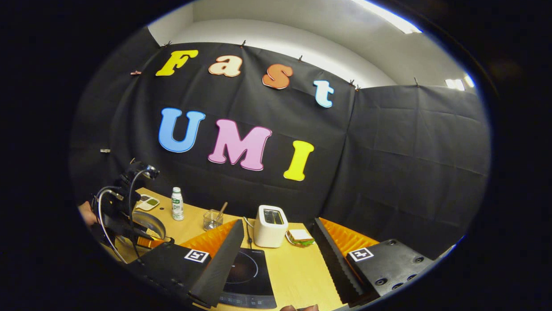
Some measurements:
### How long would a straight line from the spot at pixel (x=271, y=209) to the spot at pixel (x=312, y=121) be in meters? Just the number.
0.764

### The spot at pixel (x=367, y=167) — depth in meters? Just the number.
0.882

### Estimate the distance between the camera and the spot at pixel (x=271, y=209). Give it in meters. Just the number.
0.672

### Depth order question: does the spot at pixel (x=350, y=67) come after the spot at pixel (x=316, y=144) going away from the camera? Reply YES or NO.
YES.

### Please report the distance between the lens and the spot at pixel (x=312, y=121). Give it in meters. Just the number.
1.039

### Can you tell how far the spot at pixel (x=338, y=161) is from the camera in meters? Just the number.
1.103

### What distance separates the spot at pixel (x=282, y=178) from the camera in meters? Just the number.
1.003

